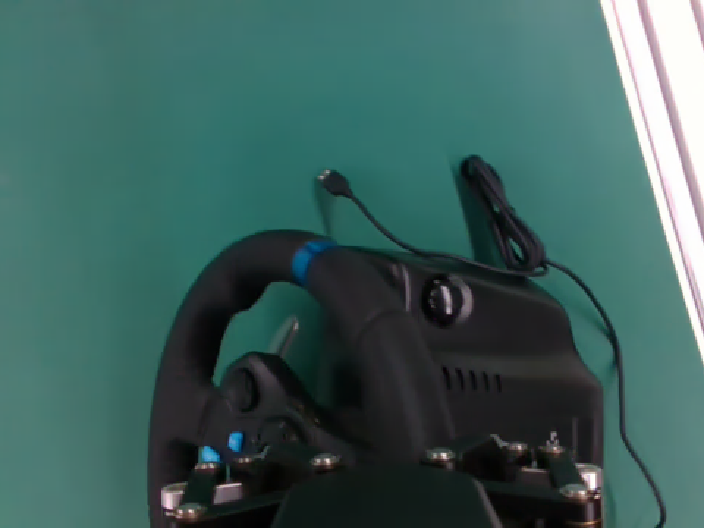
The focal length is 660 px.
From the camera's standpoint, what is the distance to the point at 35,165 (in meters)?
0.57

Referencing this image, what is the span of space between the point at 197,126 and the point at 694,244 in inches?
16.18

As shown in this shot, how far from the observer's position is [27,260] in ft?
1.85

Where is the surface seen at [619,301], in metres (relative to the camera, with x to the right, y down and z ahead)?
(0.212, 0.030, 0.515)

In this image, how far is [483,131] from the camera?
52.9 cm

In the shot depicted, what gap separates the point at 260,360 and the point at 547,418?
0.19 meters

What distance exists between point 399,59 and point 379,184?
10.2 cm

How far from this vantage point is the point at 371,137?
53.8cm

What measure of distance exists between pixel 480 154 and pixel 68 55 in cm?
35.1

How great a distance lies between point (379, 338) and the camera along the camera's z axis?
284 mm

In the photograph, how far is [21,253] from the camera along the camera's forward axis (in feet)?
1.85

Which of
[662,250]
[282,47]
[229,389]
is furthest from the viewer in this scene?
[282,47]

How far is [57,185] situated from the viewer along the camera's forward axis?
1.851ft

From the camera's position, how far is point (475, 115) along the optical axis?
0.53m

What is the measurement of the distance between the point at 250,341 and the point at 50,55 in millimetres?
290

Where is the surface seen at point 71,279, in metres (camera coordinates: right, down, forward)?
(-0.230, 0.013, 0.560)

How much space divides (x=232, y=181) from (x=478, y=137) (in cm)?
20.3

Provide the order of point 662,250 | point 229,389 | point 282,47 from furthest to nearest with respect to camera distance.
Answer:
point 282,47 > point 662,250 > point 229,389

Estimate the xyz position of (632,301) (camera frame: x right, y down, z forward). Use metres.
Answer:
(0.222, 0.030, 0.514)

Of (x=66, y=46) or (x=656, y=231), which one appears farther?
(x=66, y=46)

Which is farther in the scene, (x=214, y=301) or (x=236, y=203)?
(x=236, y=203)

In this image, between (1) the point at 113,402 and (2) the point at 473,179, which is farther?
(1) the point at 113,402

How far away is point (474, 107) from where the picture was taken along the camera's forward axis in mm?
530
